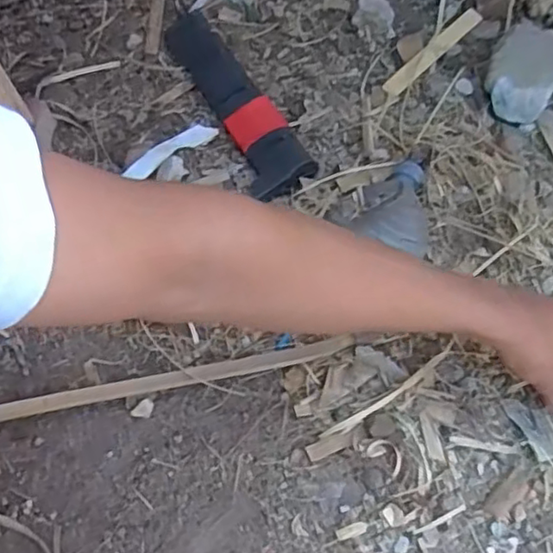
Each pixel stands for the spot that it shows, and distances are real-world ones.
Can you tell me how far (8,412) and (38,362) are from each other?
0.216ft

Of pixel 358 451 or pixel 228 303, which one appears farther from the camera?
pixel 358 451

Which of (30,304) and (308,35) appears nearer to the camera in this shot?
(30,304)

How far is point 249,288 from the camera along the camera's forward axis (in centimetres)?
35.0

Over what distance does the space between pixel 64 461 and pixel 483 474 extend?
1.198 feet

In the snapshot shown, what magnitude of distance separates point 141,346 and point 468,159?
400 mm

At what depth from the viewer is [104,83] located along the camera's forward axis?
788 millimetres

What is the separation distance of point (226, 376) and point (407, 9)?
0.57 meters

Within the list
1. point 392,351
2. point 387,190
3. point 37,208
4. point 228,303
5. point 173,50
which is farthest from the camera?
point 173,50

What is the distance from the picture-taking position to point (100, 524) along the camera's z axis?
0.54 m

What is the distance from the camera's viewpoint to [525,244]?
0.65m

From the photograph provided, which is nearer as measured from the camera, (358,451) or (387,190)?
(358,451)

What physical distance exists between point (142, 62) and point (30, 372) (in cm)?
40.9

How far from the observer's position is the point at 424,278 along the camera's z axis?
0.43m

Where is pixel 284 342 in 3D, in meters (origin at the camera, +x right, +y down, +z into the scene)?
(0.007, 0.063, 0.614)

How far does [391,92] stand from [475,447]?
1.410 ft

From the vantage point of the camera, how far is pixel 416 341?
620mm

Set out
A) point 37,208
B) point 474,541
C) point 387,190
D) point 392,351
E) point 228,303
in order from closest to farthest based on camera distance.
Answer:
point 37,208 < point 228,303 < point 474,541 < point 392,351 < point 387,190

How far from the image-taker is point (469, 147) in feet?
2.36

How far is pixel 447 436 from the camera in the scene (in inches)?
21.95

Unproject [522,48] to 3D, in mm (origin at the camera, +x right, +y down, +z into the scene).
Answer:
(286, -264, 761)

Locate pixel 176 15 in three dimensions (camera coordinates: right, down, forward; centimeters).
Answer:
(-12.9, -33.8, 84.8)

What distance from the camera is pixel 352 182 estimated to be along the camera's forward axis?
69.4cm
